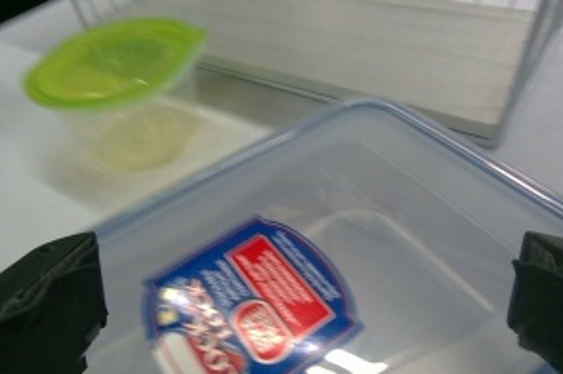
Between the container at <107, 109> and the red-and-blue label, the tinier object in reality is the red-and-blue label.
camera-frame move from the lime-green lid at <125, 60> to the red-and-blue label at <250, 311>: 8.7 cm right, 12.7 cm down and 15.2 cm back
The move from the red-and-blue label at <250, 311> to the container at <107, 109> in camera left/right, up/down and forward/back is 8.1 cm left, 8.4 cm up and 10.9 cm forward.
